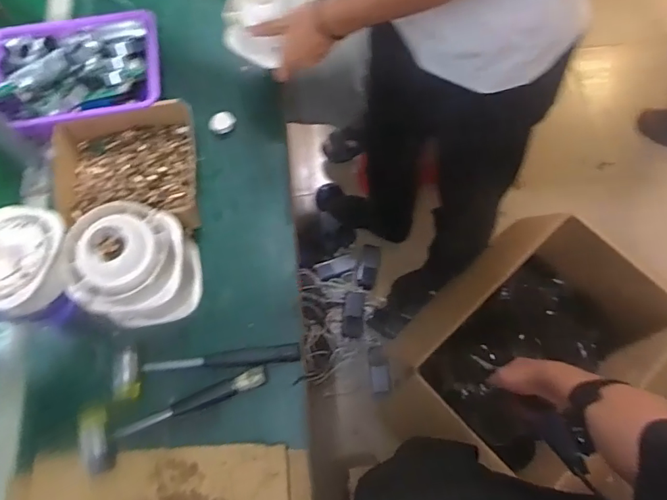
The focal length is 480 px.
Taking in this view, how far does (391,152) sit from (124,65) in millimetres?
794

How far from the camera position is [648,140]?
1641 millimetres

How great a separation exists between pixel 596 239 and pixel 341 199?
71.7 centimetres

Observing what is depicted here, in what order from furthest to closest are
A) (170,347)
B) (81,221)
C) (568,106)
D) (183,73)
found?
(568,106)
(183,73)
(170,347)
(81,221)

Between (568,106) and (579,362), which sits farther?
(568,106)

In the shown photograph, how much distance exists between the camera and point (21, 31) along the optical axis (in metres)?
0.82

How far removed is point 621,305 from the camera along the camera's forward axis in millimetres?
1142

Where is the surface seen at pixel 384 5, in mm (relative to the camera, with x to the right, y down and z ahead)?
(64, -306, 599)

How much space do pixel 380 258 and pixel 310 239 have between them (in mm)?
231

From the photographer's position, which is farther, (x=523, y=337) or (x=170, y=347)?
(x=523, y=337)

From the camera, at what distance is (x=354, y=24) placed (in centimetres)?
63.7

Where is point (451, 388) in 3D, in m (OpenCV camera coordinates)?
(0.310, 0.363, 1.255)

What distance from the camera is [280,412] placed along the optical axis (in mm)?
664

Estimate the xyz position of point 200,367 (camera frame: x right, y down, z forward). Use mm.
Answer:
(-187, 165, 673)

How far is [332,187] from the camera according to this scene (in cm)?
150.8

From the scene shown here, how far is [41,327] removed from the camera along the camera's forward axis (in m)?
0.66

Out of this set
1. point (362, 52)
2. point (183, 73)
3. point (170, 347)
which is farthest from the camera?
point (362, 52)

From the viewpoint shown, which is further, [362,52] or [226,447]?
[362,52]

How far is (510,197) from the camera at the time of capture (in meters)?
1.62

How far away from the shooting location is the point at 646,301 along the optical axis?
108.7cm

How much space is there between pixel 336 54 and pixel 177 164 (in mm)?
493

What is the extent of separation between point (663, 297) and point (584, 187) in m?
0.62

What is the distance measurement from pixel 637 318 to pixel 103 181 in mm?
1166
